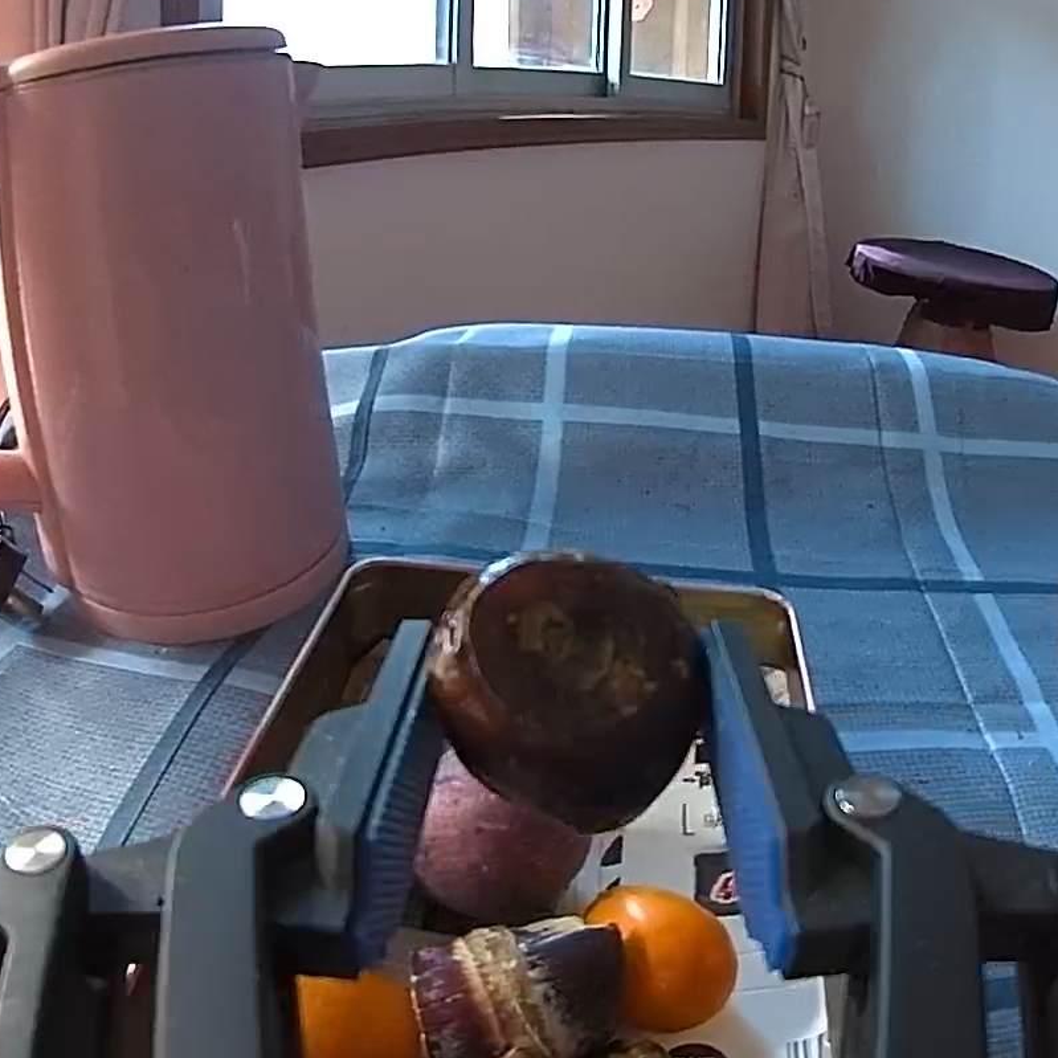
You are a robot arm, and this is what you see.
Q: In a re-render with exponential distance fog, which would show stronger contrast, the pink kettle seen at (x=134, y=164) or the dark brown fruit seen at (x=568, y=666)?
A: The dark brown fruit.
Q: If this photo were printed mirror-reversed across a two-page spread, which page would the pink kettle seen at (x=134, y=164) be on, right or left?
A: Right.
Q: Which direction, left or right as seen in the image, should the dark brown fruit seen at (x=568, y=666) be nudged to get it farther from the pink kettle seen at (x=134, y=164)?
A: Right.
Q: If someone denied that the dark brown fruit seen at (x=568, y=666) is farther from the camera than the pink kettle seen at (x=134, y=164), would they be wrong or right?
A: Right.
